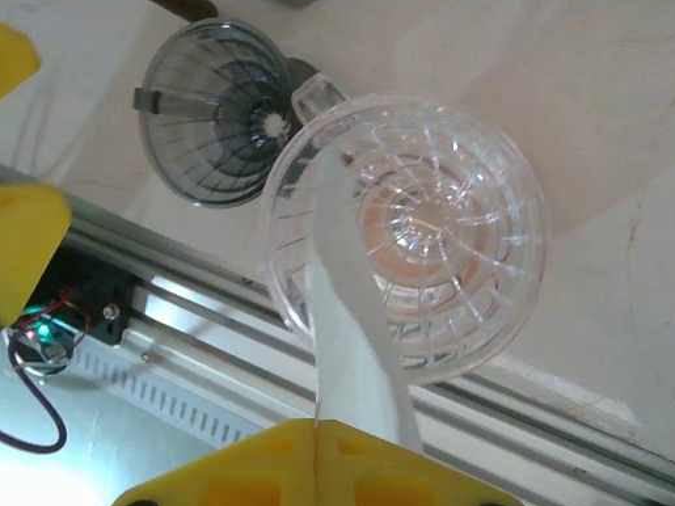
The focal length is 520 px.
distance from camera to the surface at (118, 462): 47.6 cm
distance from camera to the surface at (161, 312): 42.9 cm
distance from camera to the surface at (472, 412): 35.5 cm
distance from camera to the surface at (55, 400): 49.1 cm
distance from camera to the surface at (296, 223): 20.5 cm
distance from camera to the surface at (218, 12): 36.1 cm
